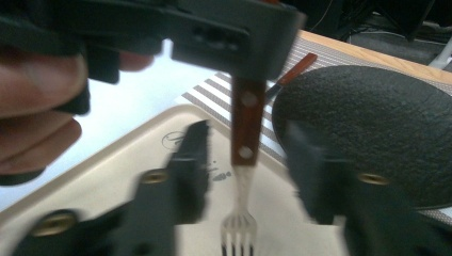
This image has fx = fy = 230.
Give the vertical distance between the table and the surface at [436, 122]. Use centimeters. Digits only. 3.2
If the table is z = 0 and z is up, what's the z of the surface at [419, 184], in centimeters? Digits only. 2.9
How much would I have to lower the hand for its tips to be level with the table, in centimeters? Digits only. 13.4
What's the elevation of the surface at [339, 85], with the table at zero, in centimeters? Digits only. 2.8
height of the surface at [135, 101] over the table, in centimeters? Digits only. 0.0
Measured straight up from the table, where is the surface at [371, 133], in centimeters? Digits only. 2.3
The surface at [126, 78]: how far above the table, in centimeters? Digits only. 0.0
